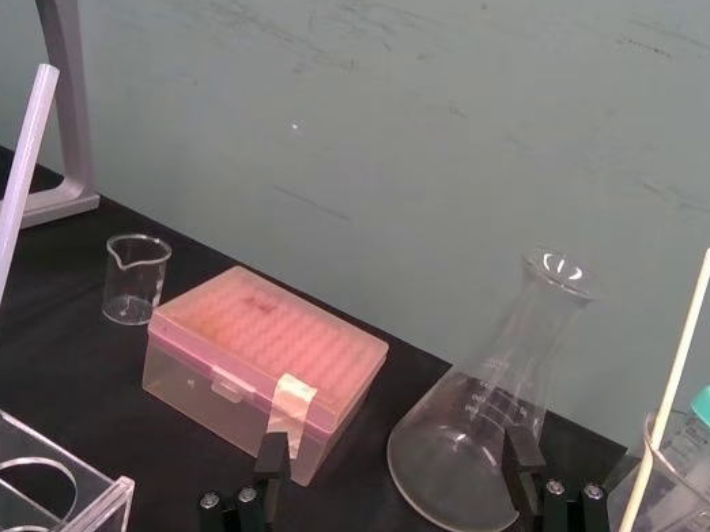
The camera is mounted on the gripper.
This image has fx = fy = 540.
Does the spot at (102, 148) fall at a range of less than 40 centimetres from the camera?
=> No
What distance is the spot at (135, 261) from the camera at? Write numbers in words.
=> Thirty-seven centimetres
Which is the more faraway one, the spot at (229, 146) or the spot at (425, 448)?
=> The spot at (229, 146)
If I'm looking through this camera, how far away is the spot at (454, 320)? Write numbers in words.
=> Seventy-one centimetres
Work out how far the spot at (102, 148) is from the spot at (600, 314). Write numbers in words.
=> Seventy-four centimetres
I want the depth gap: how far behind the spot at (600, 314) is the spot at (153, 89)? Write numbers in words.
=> Ten centimetres
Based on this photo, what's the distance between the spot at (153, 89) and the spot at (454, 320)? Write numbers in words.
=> Fifty-two centimetres
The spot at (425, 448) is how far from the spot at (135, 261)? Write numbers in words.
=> Twenty-three centimetres
